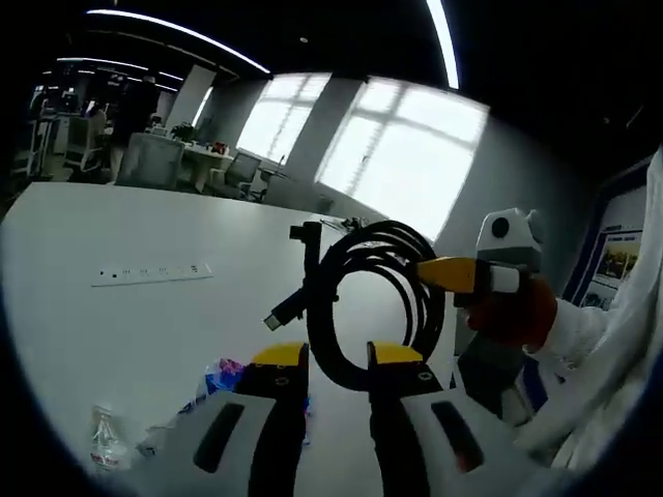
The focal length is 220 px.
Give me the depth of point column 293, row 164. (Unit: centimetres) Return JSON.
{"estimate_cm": 306.9}

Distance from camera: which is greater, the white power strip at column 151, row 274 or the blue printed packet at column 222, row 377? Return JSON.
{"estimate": "white power strip"}

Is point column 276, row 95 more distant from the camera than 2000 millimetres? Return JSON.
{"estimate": true}

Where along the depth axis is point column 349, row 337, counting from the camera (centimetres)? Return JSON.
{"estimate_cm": 46.3}

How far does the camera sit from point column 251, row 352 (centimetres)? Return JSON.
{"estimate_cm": 30.3}

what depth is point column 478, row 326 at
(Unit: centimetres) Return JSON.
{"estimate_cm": 19.9}

